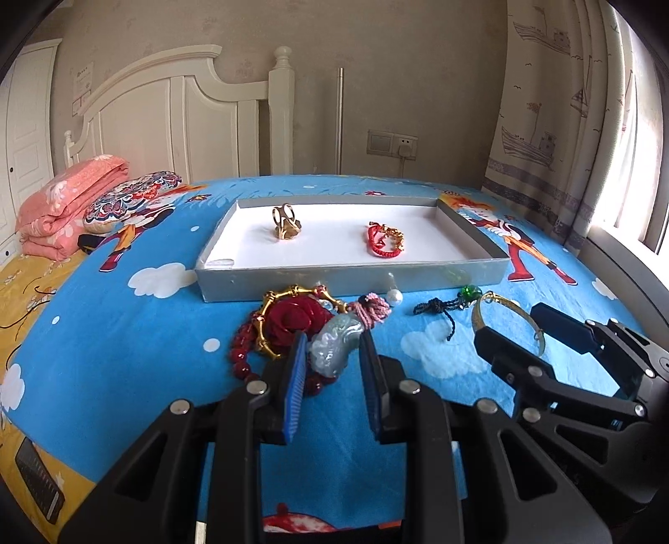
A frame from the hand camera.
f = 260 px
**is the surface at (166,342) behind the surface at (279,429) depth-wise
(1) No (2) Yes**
2

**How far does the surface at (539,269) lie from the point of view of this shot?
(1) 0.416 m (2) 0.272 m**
2

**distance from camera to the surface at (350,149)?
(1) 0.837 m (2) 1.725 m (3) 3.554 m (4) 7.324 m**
1

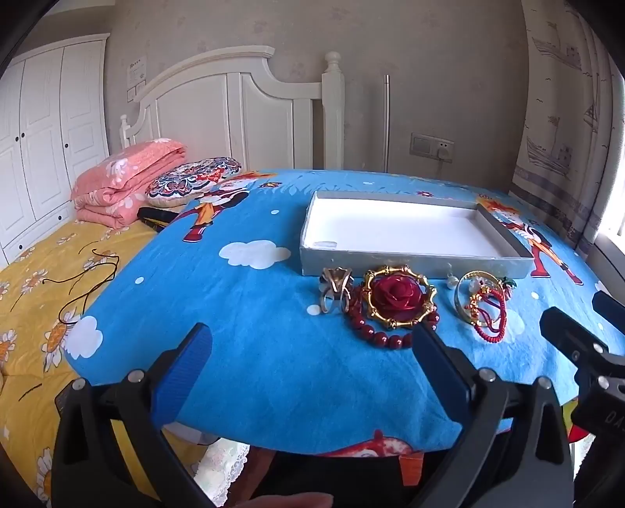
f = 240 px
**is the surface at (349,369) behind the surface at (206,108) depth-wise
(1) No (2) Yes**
1

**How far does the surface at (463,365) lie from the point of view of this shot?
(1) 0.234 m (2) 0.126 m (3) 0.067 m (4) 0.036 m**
3

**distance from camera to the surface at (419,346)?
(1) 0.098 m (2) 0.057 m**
1

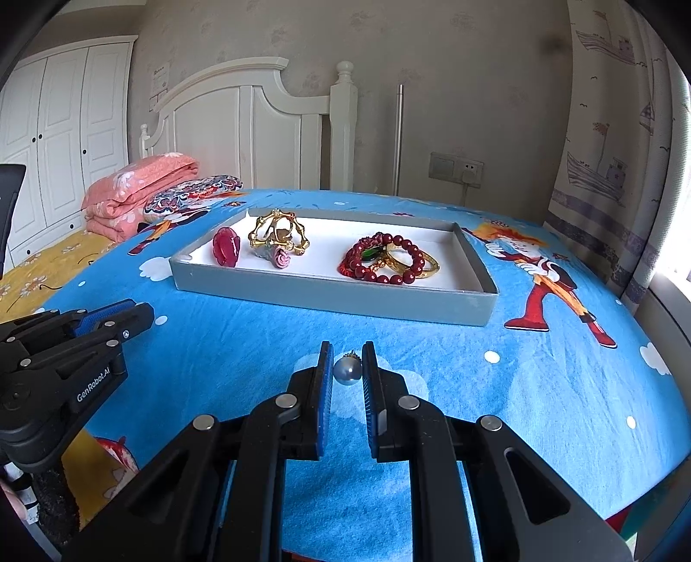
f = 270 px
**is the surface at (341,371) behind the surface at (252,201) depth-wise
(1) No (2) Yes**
1

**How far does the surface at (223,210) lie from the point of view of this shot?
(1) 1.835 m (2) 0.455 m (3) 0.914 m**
2

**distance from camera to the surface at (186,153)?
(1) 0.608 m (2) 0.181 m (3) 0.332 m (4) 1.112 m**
4

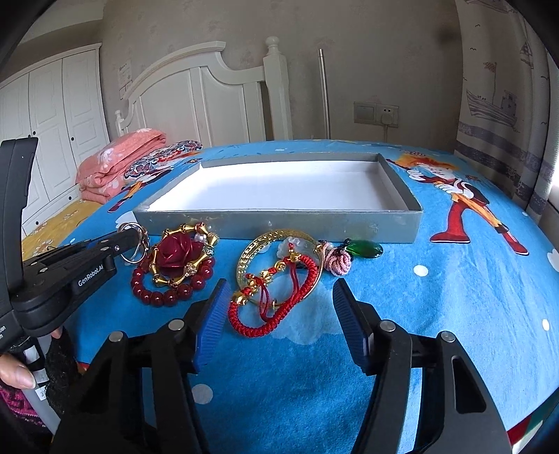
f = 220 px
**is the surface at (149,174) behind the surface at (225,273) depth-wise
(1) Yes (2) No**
1

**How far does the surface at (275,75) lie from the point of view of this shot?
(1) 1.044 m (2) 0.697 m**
2

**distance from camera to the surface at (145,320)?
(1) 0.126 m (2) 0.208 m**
1

